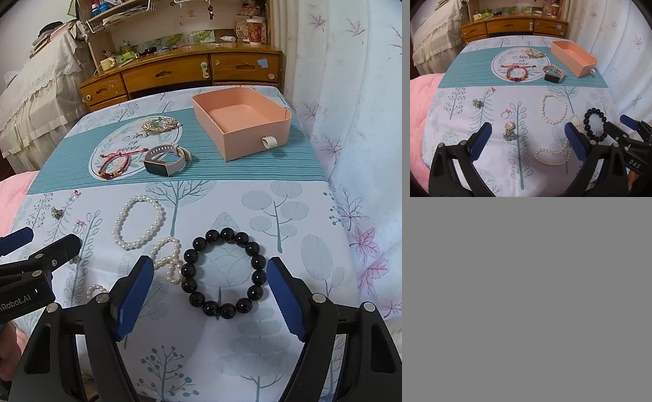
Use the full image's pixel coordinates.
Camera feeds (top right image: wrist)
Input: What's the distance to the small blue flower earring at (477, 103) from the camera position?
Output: Looks like 7.7in.
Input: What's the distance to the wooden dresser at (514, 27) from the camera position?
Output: Looks like 29.7in.
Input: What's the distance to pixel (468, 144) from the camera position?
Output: Looks like 2.4in.
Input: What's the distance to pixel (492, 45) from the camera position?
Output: Looks like 14.9in.
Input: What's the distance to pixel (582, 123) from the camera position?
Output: Looks like 7.4in.
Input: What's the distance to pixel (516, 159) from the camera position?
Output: Looks like 5.7in.
